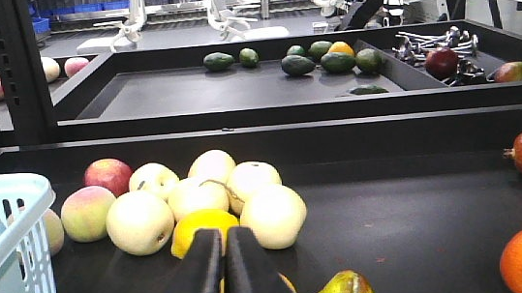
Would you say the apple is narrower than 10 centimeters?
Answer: yes
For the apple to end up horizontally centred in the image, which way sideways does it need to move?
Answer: right
